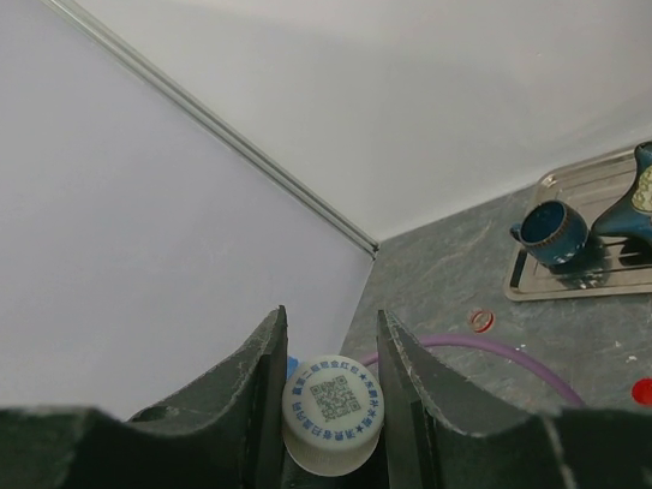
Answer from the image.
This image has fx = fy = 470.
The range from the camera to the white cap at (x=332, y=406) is 11 cm.
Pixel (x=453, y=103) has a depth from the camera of 79 cm.
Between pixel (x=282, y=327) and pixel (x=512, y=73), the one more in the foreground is pixel (x=282, y=327).
